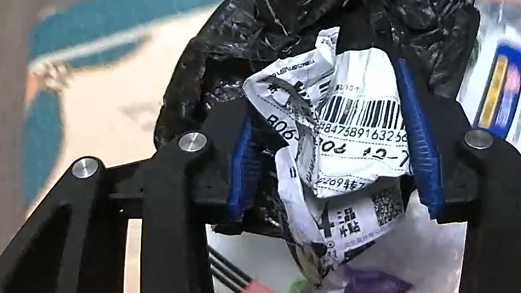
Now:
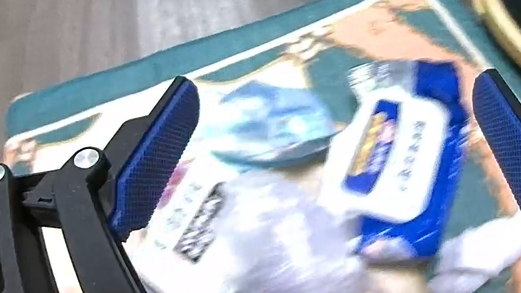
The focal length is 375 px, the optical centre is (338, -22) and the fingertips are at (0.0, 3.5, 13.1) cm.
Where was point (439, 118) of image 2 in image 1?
out of view
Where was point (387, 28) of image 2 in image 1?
out of view
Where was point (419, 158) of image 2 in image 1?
out of view
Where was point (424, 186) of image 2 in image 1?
out of view
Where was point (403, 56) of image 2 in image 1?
out of view
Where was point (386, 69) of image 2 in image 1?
[503, 11]
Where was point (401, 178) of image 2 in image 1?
out of view
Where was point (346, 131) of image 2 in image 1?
[471, 76]
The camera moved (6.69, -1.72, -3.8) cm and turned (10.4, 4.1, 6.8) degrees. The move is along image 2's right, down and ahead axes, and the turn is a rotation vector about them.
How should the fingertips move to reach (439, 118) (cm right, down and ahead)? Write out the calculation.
Match in image 1: out of view, so can't triangulate
Estimated depth ≈ 24.5 cm
Right of the camera ≈ 7.2 cm
Down from the camera ≈ 9.9 cm
Offset = (right, down, depth) - fingertips = (7.2, 9.9, 24.5) - (0.0, 3.5, 13.1) = (7.2, 6.4, 11.4) cm
Between the fingers? no
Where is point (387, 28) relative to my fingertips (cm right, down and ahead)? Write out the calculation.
Match in image 1: out of view, so can't triangulate
Estimated depth ≈ 34.5 cm
Right of the camera = (x - centre x) · depth / focal length = (387 - 338) · 34.5 / 375 = 4.5 cm
Down from the camera = (y - centre y) · depth / focal length = (28 - (-22)) · 34.5 / 375 = 4.6 cm
Offset = (right, down, depth) - fingertips = (4.5, 4.6, 34.5) - (0.0, 3.5, 13.1) = (4.5, 1.1, 21.4) cm
Between the fingers? no
